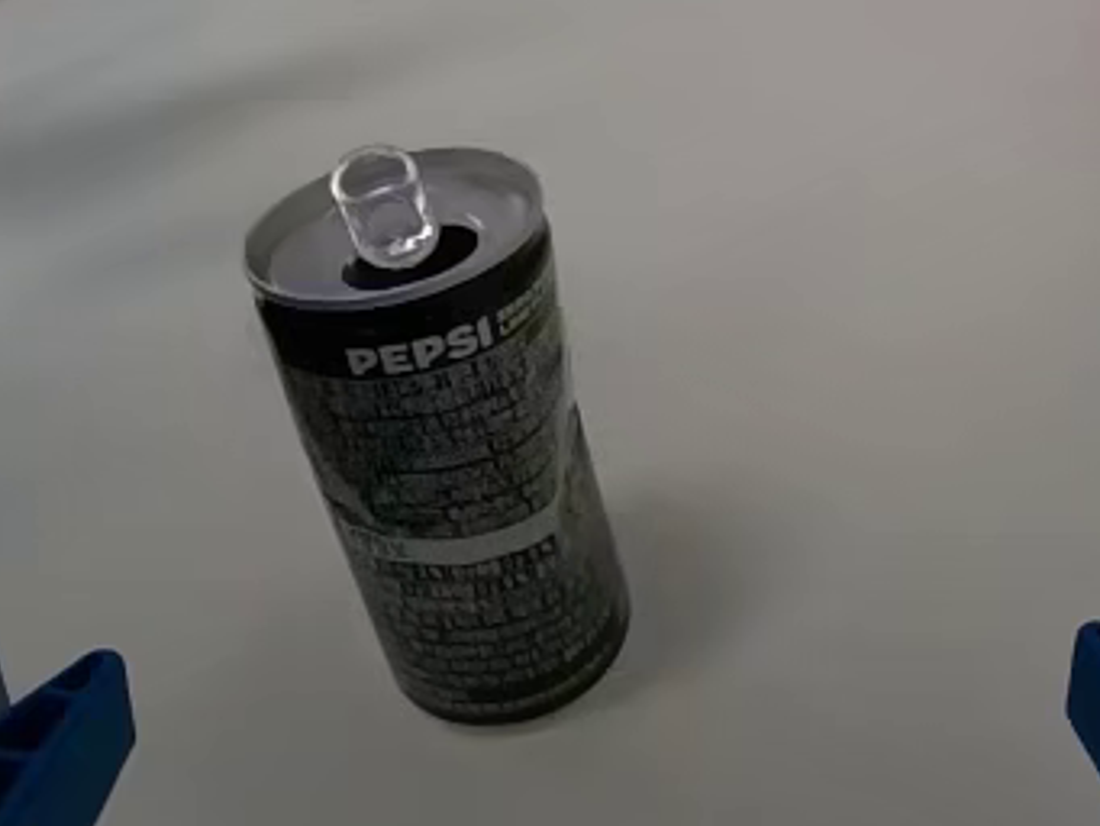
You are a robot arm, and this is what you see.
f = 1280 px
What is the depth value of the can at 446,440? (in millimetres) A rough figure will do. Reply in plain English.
The depth is 208 millimetres.
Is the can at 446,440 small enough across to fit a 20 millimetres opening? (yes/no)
no
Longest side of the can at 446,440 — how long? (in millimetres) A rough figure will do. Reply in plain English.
around 113 millimetres
